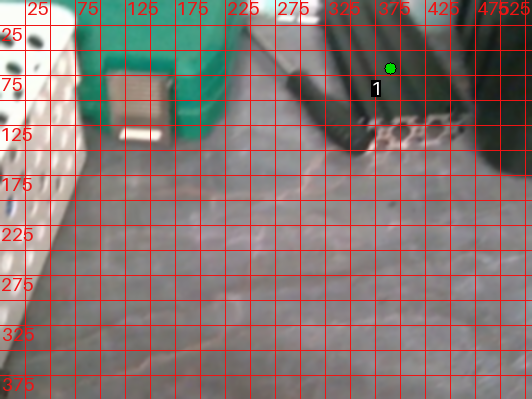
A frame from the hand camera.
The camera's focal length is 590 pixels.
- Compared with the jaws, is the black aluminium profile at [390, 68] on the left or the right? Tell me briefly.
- Right, that's it.
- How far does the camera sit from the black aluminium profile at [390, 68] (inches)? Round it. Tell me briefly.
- Close to 15 in.
